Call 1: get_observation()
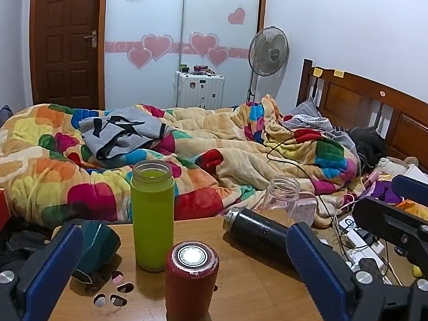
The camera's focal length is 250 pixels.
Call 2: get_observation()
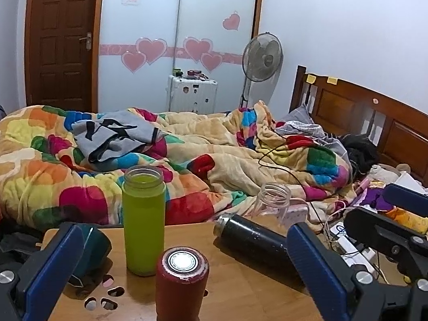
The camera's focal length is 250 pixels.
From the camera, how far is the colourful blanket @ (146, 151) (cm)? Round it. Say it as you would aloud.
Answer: Ninety-three centimetres
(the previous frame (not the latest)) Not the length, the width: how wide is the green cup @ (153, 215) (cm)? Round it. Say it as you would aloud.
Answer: Six centimetres
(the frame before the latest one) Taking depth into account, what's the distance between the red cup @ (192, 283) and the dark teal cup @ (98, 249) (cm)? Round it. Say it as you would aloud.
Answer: Seventeen centimetres
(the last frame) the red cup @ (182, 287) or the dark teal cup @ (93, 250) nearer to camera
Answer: The red cup
